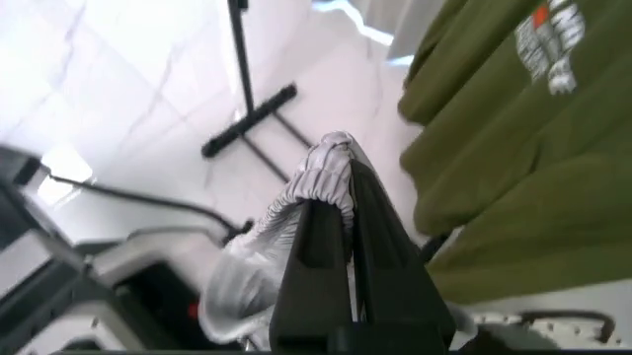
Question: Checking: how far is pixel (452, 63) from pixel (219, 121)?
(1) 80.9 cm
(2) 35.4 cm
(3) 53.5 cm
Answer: 1

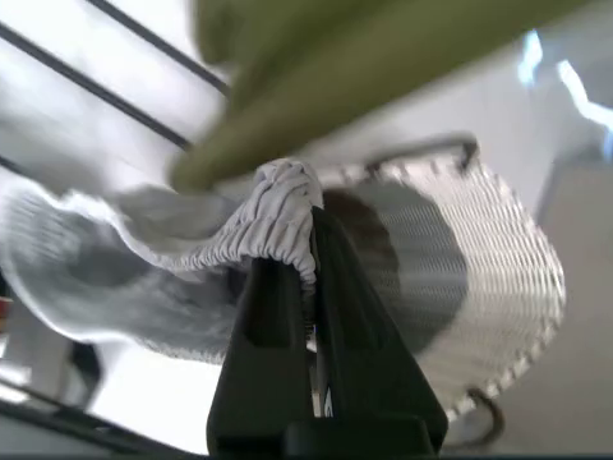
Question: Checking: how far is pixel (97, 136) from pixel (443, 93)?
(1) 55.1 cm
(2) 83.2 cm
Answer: 2

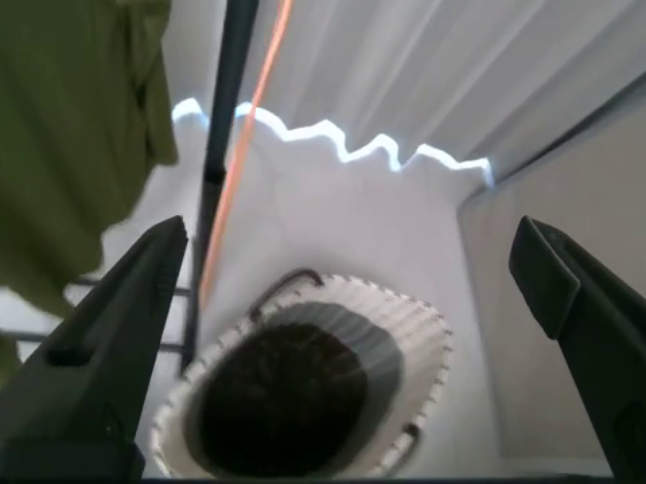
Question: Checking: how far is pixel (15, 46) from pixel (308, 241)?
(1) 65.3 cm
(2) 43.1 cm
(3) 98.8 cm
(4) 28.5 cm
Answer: 3

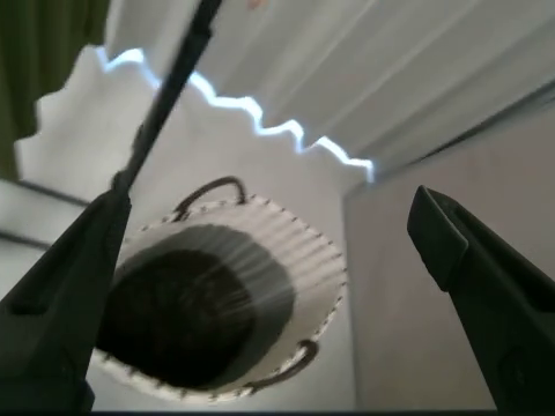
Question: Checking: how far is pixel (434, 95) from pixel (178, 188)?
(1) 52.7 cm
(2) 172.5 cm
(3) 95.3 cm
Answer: 3

